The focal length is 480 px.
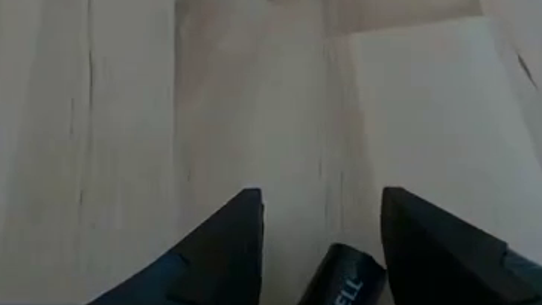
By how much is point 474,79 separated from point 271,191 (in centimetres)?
6.2

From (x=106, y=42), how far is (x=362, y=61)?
0.259 feet

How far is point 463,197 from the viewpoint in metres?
0.12

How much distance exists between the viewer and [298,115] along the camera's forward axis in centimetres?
13.1

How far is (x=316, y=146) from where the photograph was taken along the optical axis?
127mm

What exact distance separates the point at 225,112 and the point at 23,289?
0.220 ft

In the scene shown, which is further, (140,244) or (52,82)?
(52,82)

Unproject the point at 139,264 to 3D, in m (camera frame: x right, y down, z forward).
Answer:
(-0.032, 0.027, 0.120)

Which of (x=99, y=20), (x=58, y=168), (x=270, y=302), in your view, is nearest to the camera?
(x=270, y=302)

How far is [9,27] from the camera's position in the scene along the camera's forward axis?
0.515 feet

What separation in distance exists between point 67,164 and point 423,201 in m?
0.09

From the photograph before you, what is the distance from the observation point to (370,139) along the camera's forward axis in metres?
0.13

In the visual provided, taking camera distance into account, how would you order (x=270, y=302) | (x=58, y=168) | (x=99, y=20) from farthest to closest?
(x=99, y=20)
(x=58, y=168)
(x=270, y=302)

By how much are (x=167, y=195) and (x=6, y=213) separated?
4.4cm

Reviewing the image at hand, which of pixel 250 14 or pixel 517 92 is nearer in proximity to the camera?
pixel 517 92

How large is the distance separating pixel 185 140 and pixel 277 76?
0.03 meters

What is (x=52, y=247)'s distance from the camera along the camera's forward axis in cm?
12.4

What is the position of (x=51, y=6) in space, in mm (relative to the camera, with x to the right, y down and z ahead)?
(-74, -49, 158)

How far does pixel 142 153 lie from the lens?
0.13 m

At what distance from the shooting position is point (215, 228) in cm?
8.3

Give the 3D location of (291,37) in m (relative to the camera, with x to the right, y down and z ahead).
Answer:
(0.006, -0.034, 0.142)

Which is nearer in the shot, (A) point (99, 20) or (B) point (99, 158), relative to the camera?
(B) point (99, 158)

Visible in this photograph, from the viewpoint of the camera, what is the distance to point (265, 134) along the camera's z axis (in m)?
0.13
